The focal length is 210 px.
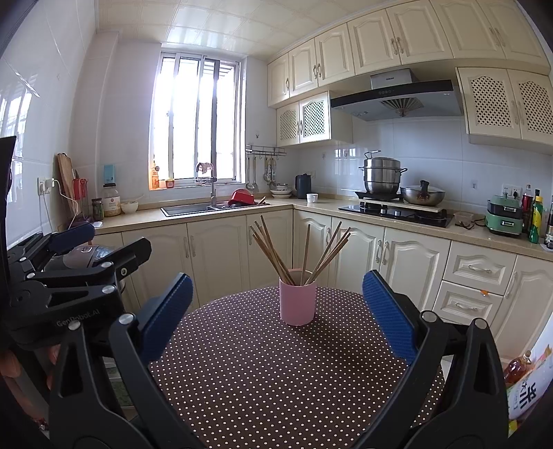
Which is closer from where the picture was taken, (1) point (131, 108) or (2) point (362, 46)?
(2) point (362, 46)

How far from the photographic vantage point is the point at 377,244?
1159mm

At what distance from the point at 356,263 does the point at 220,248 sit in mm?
909

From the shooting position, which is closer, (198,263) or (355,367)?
(355,367)

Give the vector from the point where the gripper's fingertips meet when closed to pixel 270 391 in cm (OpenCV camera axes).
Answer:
(-1.4, 25.2, 12.5)

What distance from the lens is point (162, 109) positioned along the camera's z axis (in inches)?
61.55

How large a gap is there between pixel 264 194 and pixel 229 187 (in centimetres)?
39.2

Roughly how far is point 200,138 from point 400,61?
5.854ft

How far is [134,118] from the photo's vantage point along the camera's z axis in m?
1.344

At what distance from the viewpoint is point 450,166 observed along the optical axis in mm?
1144

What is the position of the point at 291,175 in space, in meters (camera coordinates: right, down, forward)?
(0.151, -0.428, 2.389)

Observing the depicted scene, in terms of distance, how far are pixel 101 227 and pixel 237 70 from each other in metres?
2.019

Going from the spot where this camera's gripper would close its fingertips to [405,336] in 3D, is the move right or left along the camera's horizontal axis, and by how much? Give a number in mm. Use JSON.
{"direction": "right", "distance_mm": 50}

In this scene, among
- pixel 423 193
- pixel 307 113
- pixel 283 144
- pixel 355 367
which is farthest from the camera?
pixel 283 144

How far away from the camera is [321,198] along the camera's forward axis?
2.129 metres

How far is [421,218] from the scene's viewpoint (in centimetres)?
105.7

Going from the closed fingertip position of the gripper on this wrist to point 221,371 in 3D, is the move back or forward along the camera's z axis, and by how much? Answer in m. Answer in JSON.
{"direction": "forward", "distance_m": 0.162}

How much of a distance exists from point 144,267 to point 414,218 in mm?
1640

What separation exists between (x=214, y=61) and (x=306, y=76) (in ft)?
3.290

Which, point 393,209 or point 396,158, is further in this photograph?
point 396,158

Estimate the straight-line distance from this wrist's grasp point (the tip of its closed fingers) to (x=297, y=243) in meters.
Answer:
1.643

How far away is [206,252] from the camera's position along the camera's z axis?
4.411ft

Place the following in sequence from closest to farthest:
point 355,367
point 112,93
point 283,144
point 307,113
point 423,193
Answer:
1. point 355,367
2. point 423,193
3. point 112,93
4. point 307,113
5. point 283,144

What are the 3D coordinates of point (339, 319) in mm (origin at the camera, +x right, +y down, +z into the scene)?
(144, 250, 444)

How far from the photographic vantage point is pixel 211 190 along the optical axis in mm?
1866

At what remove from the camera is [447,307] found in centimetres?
79.2

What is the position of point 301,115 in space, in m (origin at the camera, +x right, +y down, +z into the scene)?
(0.225, -0.941, 1.896)
